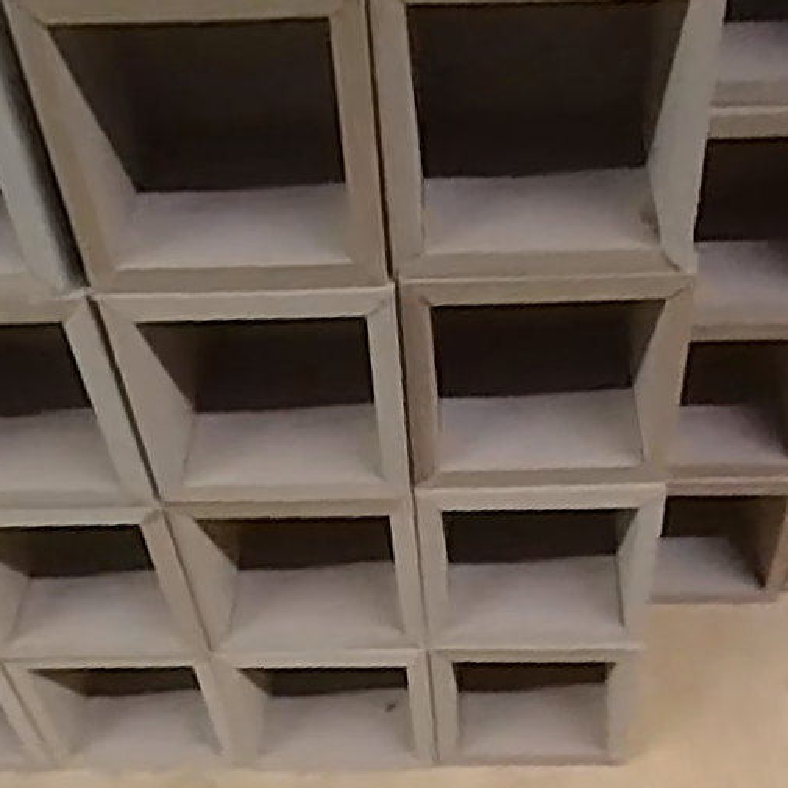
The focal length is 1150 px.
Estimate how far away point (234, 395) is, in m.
0.253
